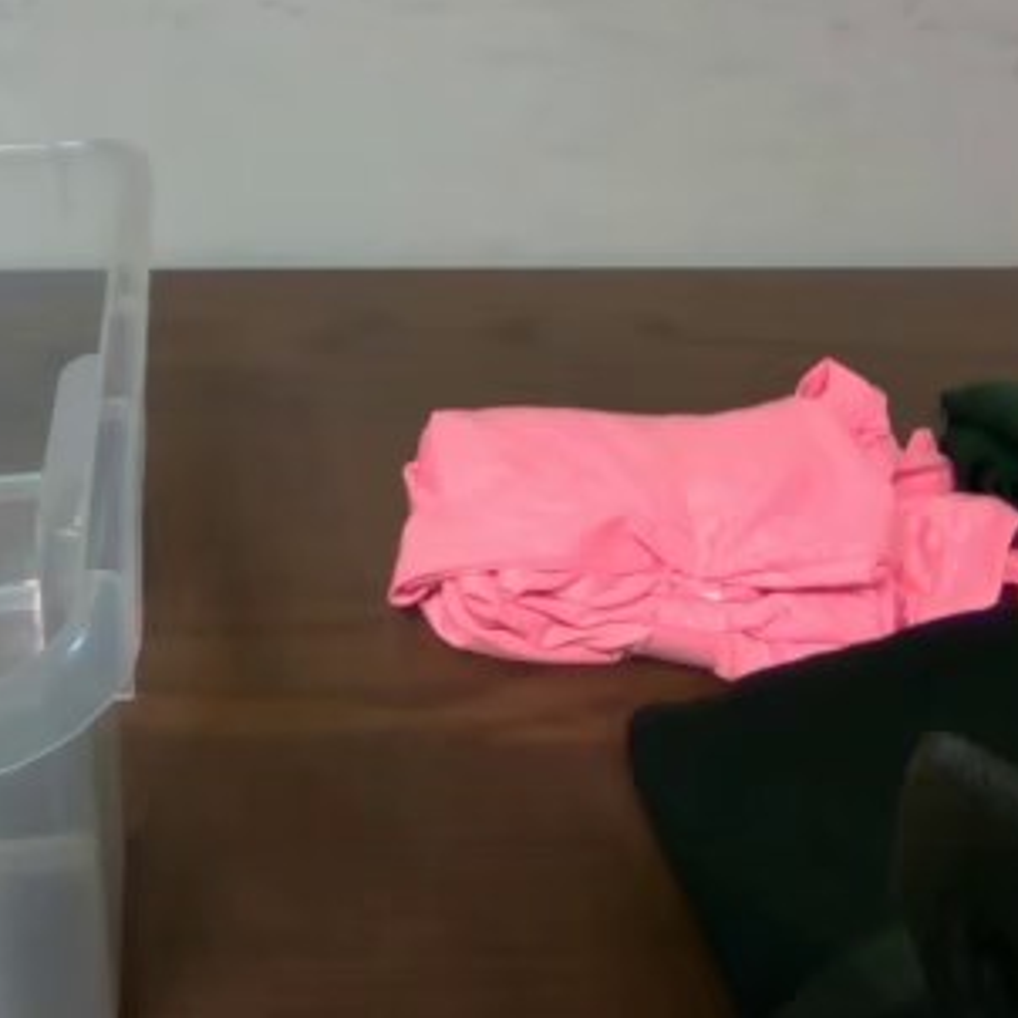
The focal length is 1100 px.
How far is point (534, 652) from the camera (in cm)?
34.2
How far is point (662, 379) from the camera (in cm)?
50.8
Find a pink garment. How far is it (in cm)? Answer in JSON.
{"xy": [736, 541], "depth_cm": 34.7}
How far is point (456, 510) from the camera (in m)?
0.36
